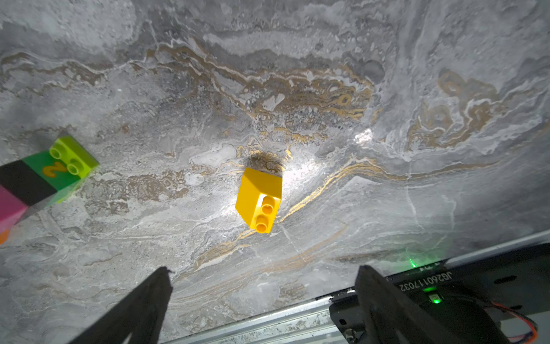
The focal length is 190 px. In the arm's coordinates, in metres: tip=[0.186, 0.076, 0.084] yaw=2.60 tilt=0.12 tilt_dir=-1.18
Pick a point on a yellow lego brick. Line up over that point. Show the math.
Yellow lego brick: at (260, 191)
Going straight down, the gripper lands at: (274, 216)
Error right in the image ≈ -0.010 m
Error up in the image ≈ 0.017 m
Image right, in the arm's axes = (cos(yaw), sin(yaw)) = (cos(2.60), sin(2.60)) = (-0.857, 0.516)
Image up, in the arm's axes = (-sin(yaw), cos(yaw)) = (-0.516, -0.857)
Move = error right * image right + error up * image up = -0.010 * (-0.857, 0.516) + 0.017 * (-0.516, -0.857) = (0.000, -0.020) m
Goal = tip + move = (0.186, 0.076) + (0.000, -0.020) = (0.186, 0.056) m
Distance to move = sqrt(0.000^2 + (-0.020)^2) = 0.02000 m
Lined up before moving (within 0.02 m)? 0.02000 >= 0.02, so no
